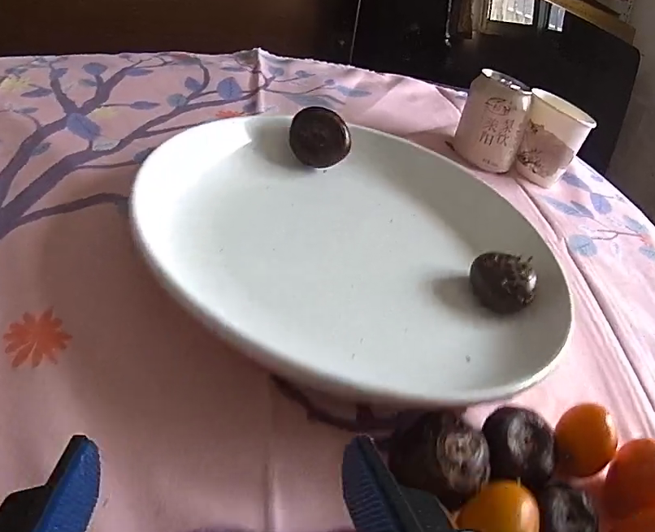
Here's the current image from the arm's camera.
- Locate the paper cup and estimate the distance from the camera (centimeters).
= (556, 136), 44 cm
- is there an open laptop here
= No.
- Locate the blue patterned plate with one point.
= Not in frame.
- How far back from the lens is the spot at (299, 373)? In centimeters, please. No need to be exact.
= 18
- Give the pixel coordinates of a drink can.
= (496, 119)
